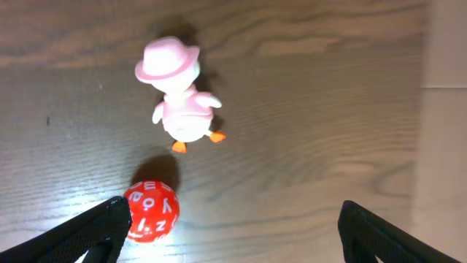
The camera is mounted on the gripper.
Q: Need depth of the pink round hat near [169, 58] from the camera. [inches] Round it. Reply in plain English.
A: The distance from the camera to the pink round hat near [169, 58] is 8 in.
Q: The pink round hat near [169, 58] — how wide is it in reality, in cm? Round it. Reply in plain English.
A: Measured across, the pink round hat near [169, 58] comes to 4 cm.
